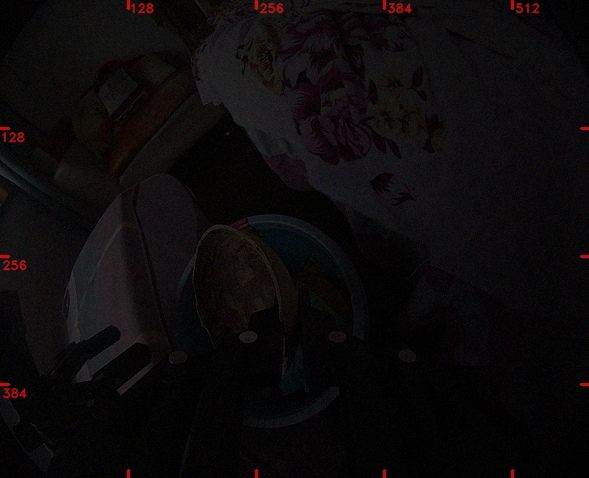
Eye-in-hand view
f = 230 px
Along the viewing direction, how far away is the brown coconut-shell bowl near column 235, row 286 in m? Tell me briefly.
0.159 m, roughly.
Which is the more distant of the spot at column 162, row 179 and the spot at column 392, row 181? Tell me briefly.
the spot at column 162, row 179
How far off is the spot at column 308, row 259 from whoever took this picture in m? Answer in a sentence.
The depth is 0.308 m.
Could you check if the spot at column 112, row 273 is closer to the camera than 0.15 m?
no
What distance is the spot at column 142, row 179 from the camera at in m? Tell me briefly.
0.921 m.
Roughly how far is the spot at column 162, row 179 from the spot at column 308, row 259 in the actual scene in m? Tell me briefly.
approx 0.406 m
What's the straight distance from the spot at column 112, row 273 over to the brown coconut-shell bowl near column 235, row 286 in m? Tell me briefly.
Roughly 0.256 m.
